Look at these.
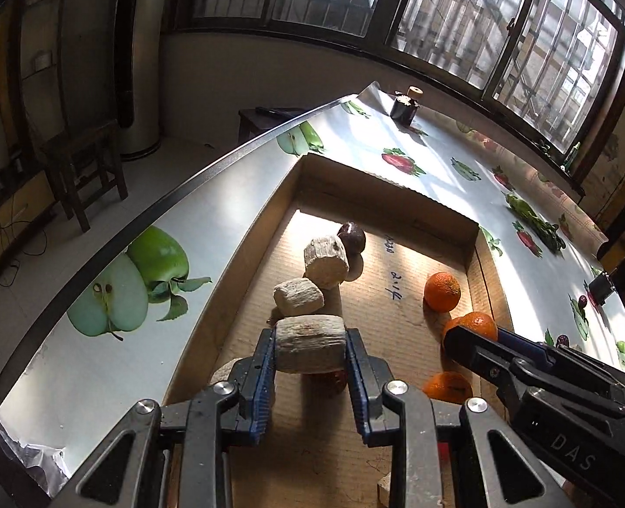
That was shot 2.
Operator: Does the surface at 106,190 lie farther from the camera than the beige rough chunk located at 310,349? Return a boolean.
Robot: true
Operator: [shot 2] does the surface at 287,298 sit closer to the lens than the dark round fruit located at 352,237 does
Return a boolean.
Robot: true
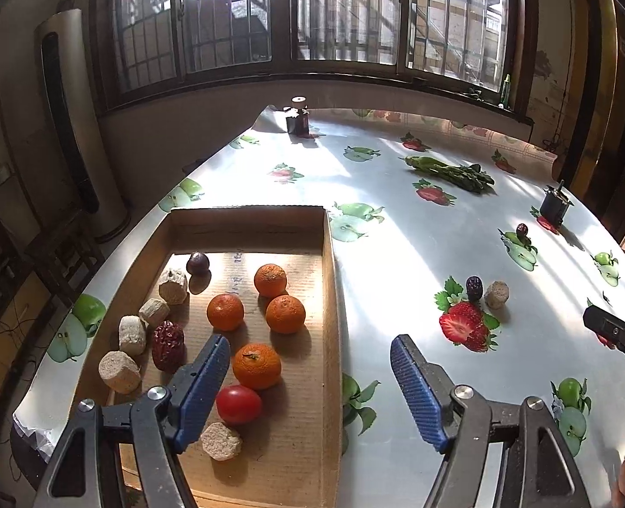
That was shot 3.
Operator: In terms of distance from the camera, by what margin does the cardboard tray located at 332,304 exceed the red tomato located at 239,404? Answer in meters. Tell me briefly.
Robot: About 0.068 m further away.
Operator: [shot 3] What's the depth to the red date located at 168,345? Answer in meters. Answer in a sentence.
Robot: It's about 0.184 m away.
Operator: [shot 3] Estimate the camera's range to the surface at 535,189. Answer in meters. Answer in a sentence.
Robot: It's roughly 0.490 m from the lens.
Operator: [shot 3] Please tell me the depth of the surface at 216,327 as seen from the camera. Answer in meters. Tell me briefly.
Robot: About 0.214 m from the camera.
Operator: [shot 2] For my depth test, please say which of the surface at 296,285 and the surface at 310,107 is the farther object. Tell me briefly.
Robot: Looks like the surface at 310,107.
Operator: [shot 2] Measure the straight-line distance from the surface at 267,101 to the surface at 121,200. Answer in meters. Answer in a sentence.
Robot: I get 0.979 m.
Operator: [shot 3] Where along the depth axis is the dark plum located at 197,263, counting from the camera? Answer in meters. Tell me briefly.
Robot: About 0.262 m.
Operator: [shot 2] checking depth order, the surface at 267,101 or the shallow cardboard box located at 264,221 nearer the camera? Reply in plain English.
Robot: The shallow cardboard box located at 264,221, by the look of it.
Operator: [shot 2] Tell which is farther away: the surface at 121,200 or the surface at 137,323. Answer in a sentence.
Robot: The surface at 121,200 lies farther out.
